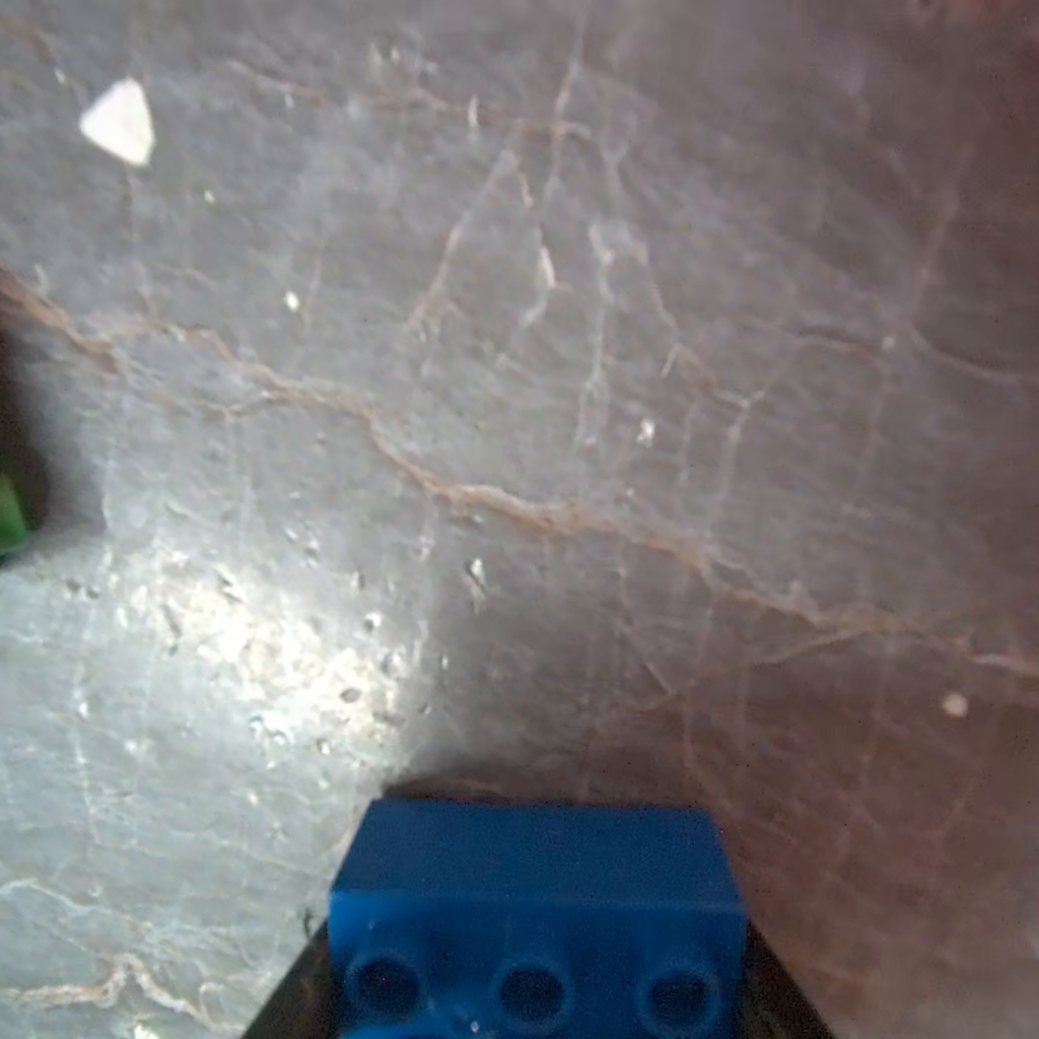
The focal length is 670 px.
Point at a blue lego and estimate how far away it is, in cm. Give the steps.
Position in the image: (543, 905)
Edges: (334, 969), (740, 984)
Size in pixels = √((740 - 334)² + (984 - 969)²) = 406 px
Physical size ≈ 4.8 cm
Depth = focal length · physical size / size in pixels = 670 · 4.8 / 406 = 7.9 cm
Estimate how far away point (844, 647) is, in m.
0.09
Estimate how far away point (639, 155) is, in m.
0.08
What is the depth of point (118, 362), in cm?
8.7
